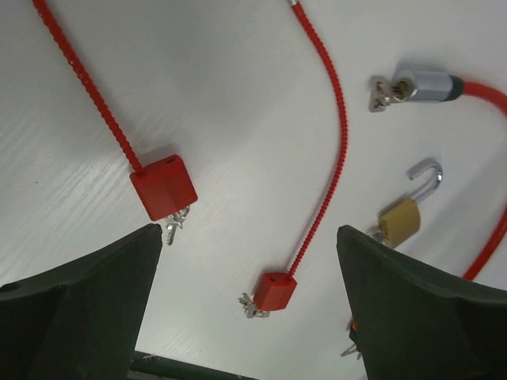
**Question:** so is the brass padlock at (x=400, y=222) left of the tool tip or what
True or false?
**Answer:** False

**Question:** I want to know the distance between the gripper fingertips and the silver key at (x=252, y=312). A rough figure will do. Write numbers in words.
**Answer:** Eighteen centimetres

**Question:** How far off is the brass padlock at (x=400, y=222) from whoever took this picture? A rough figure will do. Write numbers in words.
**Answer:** Thirty-one centimetres

